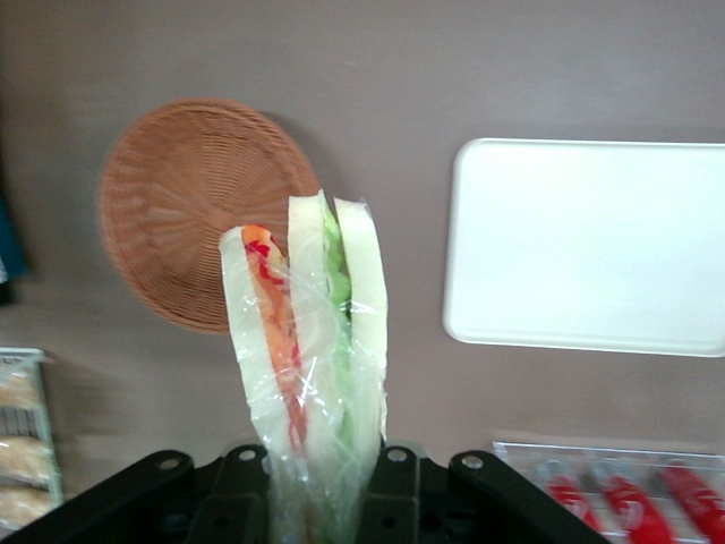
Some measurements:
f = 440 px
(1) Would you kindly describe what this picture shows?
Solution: A black gripper holds a plastic-wrapped sandwich above a grey surface with a round basket, a white tray, some red bottles and a rack of wrapped items.
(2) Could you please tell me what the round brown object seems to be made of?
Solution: Woven wicker.
(3) Would you say the round reddish-brown wicker basket at (171, 203) lies more than 790 mm from where the camera is? Yes or no?
Solution: no
(4) The surface at (153, 405) or the surface at (343, 445): which one is nearer the camera?
Solution: the surface at (343, 445)
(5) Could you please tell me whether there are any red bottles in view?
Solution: Yes, at the lower right.
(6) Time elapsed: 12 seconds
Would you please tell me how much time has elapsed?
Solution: The time elapsed is 12 seconds.
(7) distance from camera to the spot at (589, 244)?
Solution: 553 mm
(8) how far away is the surface at (482, 496) from the camera in this shot
Solution: 99 mm
